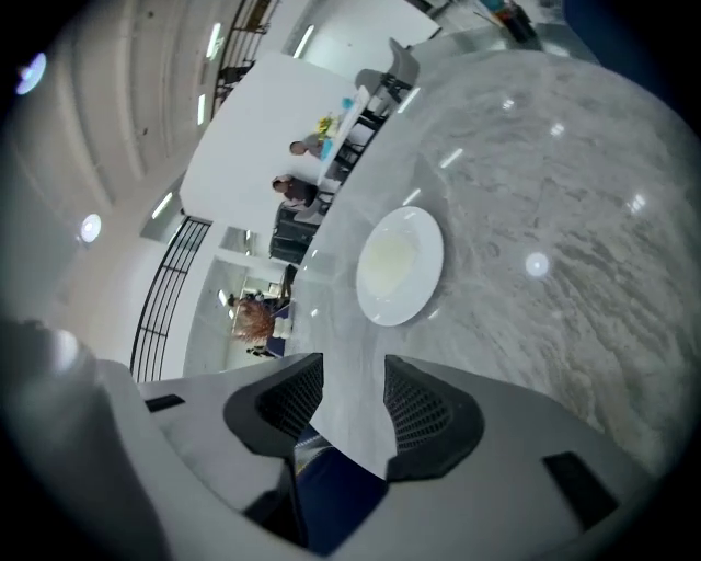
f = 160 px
Operator: Verify: the point at column 283, row 243 has smaller depth from the camera than the point at column 222, row 145.
(A) No
(B) Yes
Robot: A
Operator: Range to the point at column 368, row 243?
(A) 0.13 meters
(B) 0.59 meters
(C) 1.25 meters
(D) 0.27 meters
Robot: D
Operator: I'm trying to tell which is farther from the camera, the point at column 283, row 244 or the point at column 480, row 329.
(A) the point at column 480, row 329
(B) the point at column 283, row 244
Robot: B
Operator: Checking: how far is the point at column 225, row 195 from my camera right now?
(A) 5.59 meters
(B) 2.99 meters
Robot: B
Operator: What distance is the point at column 358, row 242 from the camera at?
(A) 0.64 meters
(B) 0.32 meters
(C) 0.16 meters
(D) 0.08 meters
Robot: B
Operator: What's the distance between the point at column 283, row 243 and the point at column 358, row 242?
(A) 5.26 meters
(B) 10.90 meters
(C) 7.57 meters
(D) 3.65 meters
Robot: D
